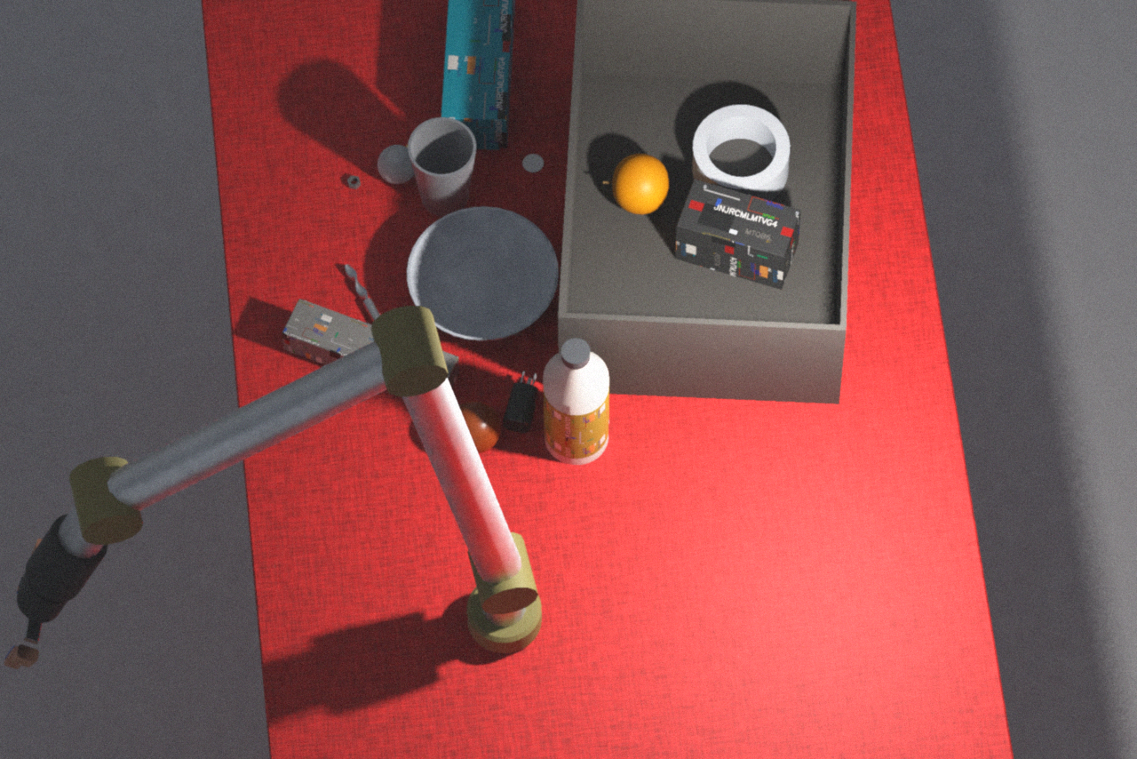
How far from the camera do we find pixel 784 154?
5.538 meters

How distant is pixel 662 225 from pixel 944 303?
0.991 metres

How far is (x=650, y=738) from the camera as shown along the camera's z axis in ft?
17.323

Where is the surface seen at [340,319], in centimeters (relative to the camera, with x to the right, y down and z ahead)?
(-24.4, -6.4, 546.2)

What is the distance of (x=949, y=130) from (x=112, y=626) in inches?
49.71

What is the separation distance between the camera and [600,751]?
5274 mm

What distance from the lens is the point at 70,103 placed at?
660.8 centimetres

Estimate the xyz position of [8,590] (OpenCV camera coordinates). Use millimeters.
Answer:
(-691, 260, 6292)

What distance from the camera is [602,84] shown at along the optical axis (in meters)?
5.634

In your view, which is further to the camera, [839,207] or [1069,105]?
[1069,105]

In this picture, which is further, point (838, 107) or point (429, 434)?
point (838, 107)

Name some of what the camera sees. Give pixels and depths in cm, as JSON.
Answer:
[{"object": "cup", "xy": [442, 163], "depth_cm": 556.2}, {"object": "charger", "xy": [521, 405], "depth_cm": 542.5}]

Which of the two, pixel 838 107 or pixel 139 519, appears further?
pixel 838 107

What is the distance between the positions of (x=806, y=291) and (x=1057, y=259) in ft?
3.440

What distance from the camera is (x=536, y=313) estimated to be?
548.0 cm

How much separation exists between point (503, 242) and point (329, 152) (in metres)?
0.226

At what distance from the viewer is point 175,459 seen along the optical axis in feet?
15.857

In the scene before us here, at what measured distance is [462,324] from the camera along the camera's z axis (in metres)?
5.493
